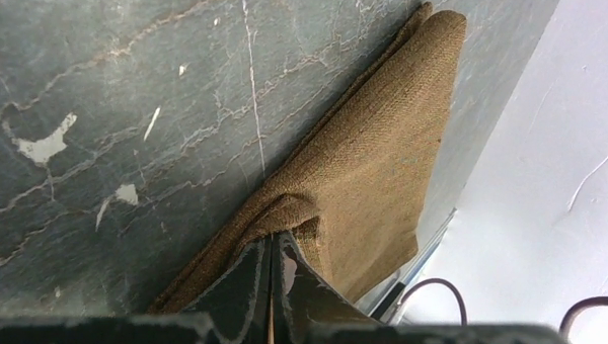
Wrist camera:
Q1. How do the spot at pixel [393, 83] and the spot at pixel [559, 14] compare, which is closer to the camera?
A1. spot at pixel [393, 83]

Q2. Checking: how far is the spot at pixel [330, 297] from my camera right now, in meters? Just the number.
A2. 0.085

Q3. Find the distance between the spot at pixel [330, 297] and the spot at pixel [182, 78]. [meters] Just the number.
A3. 0.055

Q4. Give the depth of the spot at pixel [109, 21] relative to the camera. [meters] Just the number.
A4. 0.073

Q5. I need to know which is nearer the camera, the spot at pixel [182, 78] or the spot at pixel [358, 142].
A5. spot at pixel [182, 78]

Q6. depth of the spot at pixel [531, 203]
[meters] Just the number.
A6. 0.669

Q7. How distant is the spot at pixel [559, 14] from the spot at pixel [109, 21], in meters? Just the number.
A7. 0.622

